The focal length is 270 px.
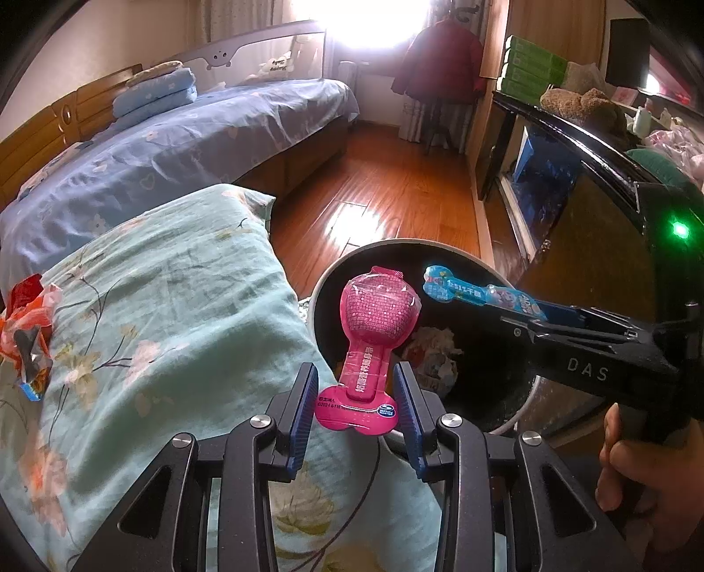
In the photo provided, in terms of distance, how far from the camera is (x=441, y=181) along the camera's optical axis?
1.438 m

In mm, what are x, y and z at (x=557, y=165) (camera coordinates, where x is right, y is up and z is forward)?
(489, 334, 464)

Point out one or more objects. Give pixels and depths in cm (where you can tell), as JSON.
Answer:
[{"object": "blue pack", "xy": [475, 293], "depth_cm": 17.5}, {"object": "pink pack", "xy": [374, 347], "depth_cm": 13.0}, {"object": "blue cover", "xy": [184, 149], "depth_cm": 45.9}, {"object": "red crumpled wrapper", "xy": [29, 325]}, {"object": "teal floral bedspread", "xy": [168, 317], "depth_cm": 16.6}, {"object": "trash bin", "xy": [321, 286], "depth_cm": 21.5}]

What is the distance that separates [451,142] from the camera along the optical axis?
1.851 metres

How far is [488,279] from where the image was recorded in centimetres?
25.7

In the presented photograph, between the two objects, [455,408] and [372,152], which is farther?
[372,152]

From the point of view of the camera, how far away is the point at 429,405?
0.281ft

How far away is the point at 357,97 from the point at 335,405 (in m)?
2.563

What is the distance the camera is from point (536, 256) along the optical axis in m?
0.468

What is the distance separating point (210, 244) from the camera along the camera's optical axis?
217mm

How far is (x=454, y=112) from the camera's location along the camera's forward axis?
65.17 inches

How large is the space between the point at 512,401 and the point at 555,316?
0.076 metres

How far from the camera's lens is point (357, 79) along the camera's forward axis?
175.8cm

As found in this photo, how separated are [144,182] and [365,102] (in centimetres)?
220.7

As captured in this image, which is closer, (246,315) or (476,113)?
(246,315)

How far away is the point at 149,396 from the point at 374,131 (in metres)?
2.443

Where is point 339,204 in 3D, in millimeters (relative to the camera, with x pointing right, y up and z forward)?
(-75, 431, 1153)

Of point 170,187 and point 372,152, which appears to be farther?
point 372,152
